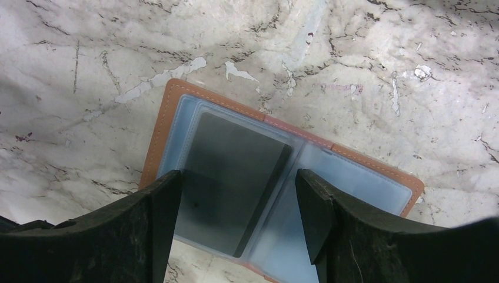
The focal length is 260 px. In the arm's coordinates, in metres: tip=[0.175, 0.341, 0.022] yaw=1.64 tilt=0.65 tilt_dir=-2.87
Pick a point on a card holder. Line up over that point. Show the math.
Card holder: at (238, 151)
Going straight down, the gripper lands at: (242, 169)
Gap right in the image ≈ -0.003 m
Gap up in the image ≈ 0.011 m
Image right, in the arm's axes = (cos(yaw), sin(yaw)) = (cos(1.64), sin(1.64)) = (-0.069, 0.998)
Image up, in the arm's axes = (-sin(yaw), cos(yaw)) = (-0.998, -0.069)
Move = gap right × image right + gap up × image up = -0.003 × (-0.069, 0.998) + 0.011 × (-0.998, -0.069) = (-0.011, -0.004) m
Target = tip + move = (0.175, 0.341) + (-0.011, -0.004) = (0.164, 0.337) m
Distance to move = √((-0.011)² + (-0.004)²) = 0.012 m
Lined up to begin with (within 0.02 m)? 0.012 < 0.02, so yes
